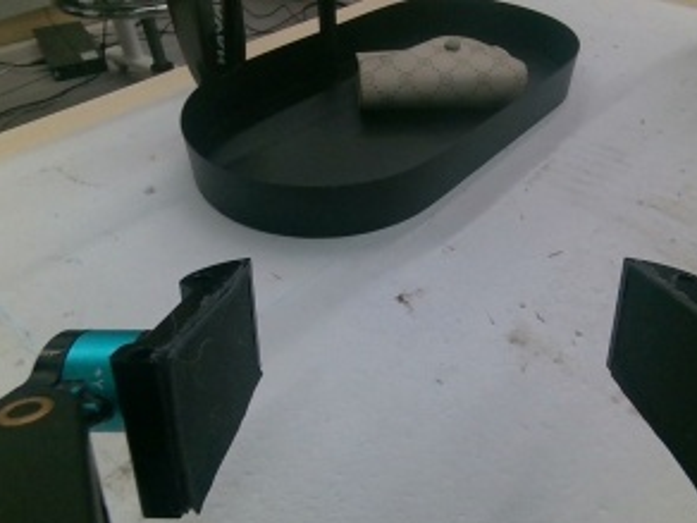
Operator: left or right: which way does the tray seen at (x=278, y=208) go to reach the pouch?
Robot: Right.
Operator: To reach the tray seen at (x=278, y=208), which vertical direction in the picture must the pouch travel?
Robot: Down.
